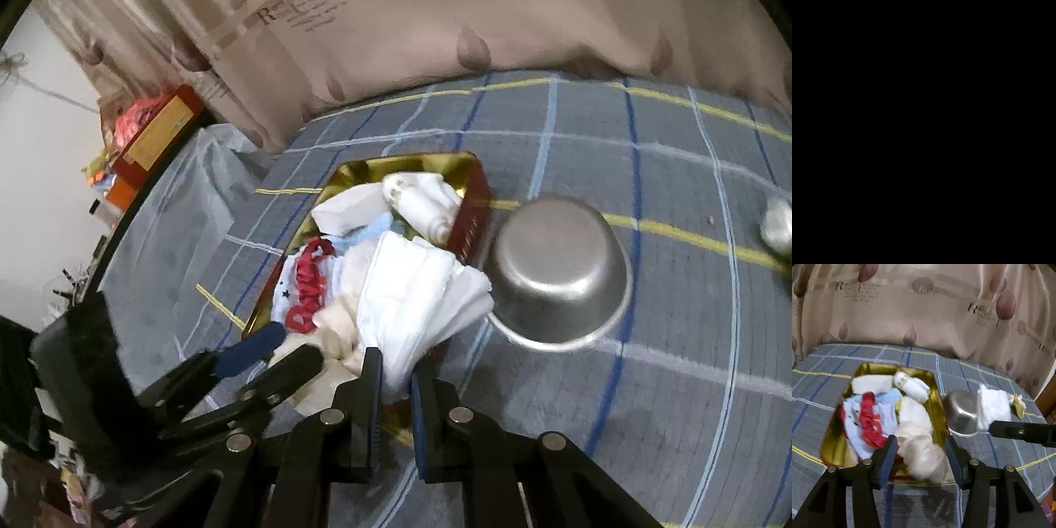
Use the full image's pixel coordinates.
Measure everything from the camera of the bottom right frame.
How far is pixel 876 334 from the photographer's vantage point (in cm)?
43.1

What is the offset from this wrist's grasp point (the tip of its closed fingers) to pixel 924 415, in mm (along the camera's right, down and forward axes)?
(5, -13, 66)

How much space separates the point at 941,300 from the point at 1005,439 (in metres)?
0.51

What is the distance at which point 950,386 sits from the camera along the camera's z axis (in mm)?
364

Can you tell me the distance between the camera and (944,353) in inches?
19.87

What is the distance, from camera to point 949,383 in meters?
0.38

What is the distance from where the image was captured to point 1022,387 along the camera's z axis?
0.67m

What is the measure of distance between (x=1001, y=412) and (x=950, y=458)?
83mm

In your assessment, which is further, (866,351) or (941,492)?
(866,351)

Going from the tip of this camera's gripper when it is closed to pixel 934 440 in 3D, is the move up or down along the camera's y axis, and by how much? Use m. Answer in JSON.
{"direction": "down", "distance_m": 0.034}

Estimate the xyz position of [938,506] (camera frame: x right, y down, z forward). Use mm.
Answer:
(22, 157, 125)

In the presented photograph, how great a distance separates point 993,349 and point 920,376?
1.337ft

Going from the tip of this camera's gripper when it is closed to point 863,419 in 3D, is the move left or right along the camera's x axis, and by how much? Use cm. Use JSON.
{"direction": "left", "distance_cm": 8.0}

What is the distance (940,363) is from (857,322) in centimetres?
37.0

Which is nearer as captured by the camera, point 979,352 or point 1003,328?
point 1003,328

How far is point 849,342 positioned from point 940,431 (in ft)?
1.67

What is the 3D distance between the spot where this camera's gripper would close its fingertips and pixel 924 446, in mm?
15

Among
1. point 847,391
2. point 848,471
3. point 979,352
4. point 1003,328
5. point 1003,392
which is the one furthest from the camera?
point 979,352

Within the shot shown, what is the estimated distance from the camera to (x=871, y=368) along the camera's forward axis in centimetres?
27.2

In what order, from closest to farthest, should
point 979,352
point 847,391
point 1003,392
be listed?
point 1003,392, point 847,391, point 979,352

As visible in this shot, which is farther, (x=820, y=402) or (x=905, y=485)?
(x=820, y=402)

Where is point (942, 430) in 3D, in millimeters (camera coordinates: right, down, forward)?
(30, 56, 199)

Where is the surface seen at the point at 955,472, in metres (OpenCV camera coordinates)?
(0.024, 0.055, 0.076)

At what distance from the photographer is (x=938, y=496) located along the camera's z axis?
0.453ft

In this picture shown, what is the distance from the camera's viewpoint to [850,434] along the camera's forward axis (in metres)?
0.13

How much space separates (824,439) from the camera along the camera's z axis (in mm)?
113

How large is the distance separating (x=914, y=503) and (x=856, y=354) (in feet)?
1.46
